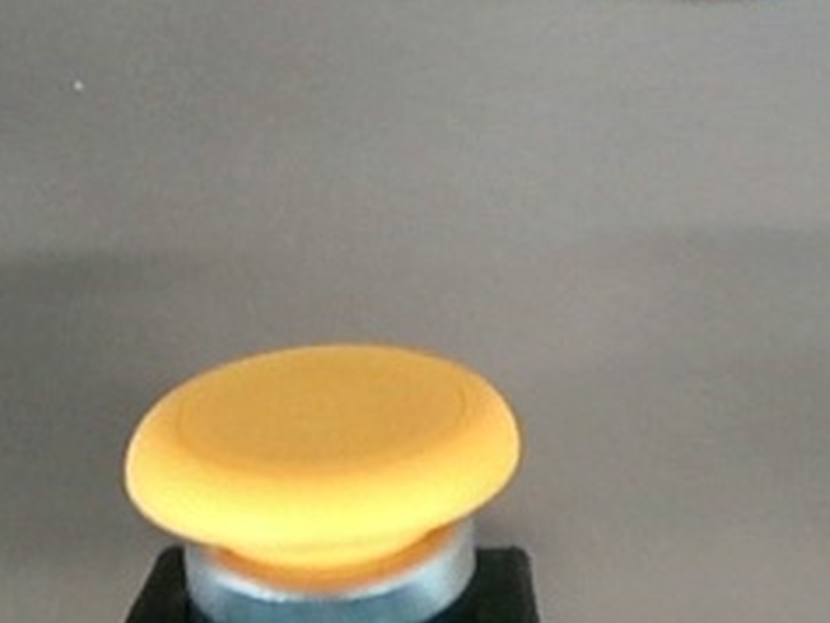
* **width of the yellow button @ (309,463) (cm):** 4
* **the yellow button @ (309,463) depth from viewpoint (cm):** 14
